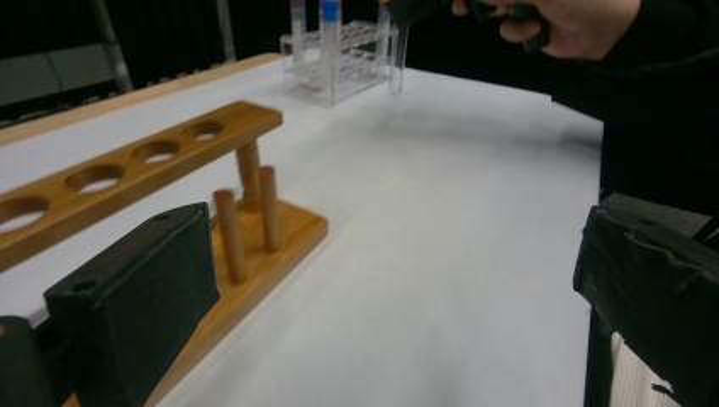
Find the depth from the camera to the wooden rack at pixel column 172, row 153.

roughly 7.5 in

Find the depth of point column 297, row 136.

roughly 15.4 in

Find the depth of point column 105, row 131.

roughly 14.9 in

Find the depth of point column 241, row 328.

roughly 7.8 in

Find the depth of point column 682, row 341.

roughly 2.4 in

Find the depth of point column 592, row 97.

roughly 15.6 in

